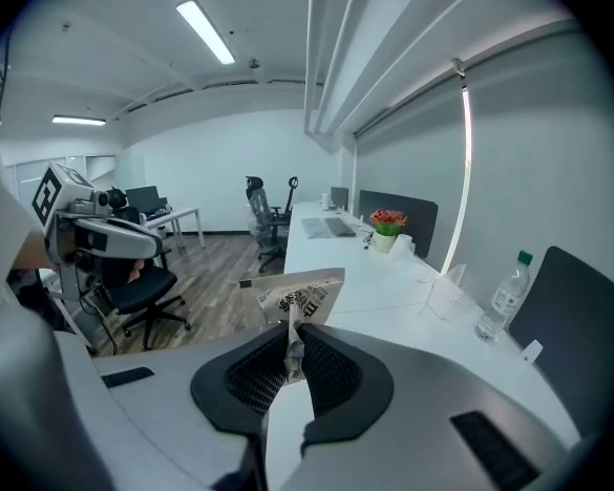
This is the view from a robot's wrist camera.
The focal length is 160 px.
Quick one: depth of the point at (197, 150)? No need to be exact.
2.5 m

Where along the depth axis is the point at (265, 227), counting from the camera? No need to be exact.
1.8 m

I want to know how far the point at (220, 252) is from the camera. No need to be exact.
2.4 m

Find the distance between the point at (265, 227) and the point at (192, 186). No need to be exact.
2.3 m

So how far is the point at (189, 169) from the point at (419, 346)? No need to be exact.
4.0 m

